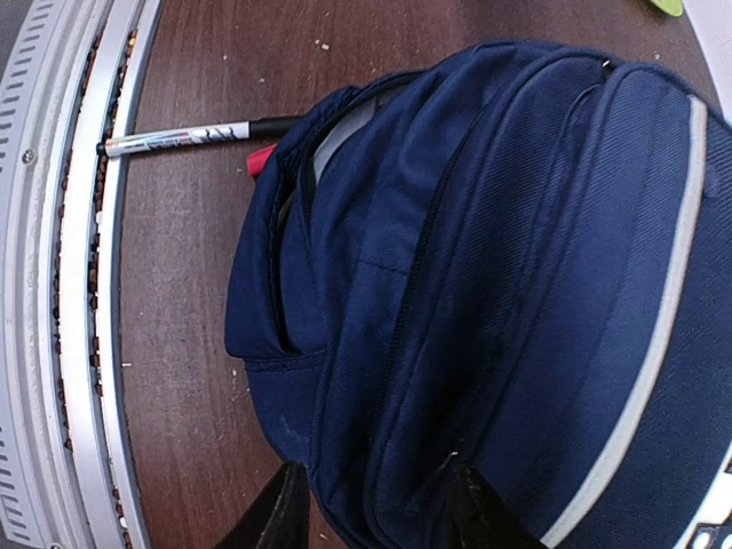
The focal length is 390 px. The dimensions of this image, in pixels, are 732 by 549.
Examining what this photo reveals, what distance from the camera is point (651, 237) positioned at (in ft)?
0.35

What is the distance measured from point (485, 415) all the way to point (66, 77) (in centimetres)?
32.4

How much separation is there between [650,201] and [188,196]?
0.761 feet

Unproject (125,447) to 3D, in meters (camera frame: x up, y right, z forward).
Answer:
(-0.110, -0.154, 0.192)

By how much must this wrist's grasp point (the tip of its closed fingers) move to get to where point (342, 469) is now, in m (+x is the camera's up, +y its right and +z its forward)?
(-0.022, -0.013, 0.044)

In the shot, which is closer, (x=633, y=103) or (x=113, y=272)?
(x=633, y=103)

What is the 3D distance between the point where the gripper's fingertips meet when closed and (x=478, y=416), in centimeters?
4.5

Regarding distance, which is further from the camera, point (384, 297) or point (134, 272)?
point (134, 272)

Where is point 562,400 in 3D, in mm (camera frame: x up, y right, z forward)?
(-42, 62, 111)

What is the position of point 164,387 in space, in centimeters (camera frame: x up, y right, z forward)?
(-6.8, -12.3, 20.1)

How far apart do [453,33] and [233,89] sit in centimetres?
17.5

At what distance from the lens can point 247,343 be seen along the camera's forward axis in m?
0.17

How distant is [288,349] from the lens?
0.525 feet

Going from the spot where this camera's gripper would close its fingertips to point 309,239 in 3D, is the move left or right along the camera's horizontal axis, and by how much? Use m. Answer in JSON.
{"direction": "left", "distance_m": 0.026}

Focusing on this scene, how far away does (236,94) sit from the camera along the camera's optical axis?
0.22 meters

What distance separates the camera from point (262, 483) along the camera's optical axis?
0.689ft

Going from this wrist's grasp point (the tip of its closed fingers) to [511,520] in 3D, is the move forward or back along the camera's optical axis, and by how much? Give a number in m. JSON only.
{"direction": "back", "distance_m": 0.030}

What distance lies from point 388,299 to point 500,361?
0.04 m

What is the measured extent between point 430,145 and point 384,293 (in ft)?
0.18

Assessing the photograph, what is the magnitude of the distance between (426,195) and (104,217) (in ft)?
0.64

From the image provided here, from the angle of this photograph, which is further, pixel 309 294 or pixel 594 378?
pixel 309 294

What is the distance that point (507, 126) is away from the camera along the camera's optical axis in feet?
0.38

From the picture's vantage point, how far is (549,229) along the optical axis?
112 mm

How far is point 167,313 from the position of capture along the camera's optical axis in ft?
0.67

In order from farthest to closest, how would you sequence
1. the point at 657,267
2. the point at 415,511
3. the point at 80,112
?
the point at 80,112, the point at 415,511, the point at 657,267

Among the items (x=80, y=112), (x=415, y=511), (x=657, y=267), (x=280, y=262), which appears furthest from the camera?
(x=80, y=112)

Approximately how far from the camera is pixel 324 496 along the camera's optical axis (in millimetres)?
138
